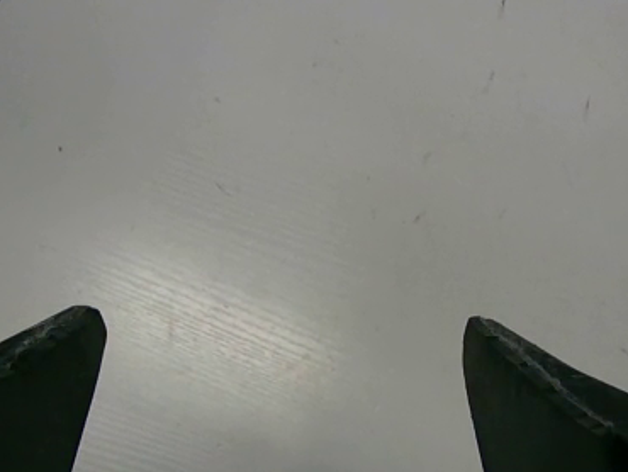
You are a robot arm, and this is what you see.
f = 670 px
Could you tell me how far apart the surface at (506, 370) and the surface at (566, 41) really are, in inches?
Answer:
14.6 inches
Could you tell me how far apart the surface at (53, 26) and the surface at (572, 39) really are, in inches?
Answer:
12.9 inches
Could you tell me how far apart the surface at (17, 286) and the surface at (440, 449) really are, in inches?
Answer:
9.9 inches
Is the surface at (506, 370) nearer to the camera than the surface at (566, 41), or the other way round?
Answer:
The surface at (506, 370)
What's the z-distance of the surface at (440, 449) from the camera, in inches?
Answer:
14.3 inches
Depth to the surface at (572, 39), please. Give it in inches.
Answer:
17.0 inches
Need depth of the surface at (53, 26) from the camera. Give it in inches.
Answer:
16.1 inches
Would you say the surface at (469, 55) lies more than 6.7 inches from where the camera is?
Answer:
Yes
